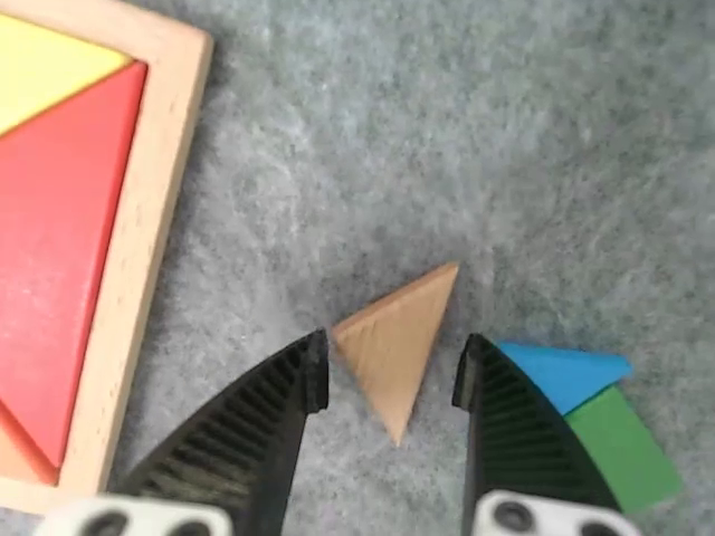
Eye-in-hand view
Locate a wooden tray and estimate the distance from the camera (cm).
151,225, 11.2 centimetres
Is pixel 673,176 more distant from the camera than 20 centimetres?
No
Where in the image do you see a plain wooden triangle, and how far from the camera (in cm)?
400,325, 12.0 centimetres
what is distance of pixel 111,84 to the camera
10.4 centimetres
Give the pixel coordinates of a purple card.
I can't answer that: there isn't a purple card in the photo.
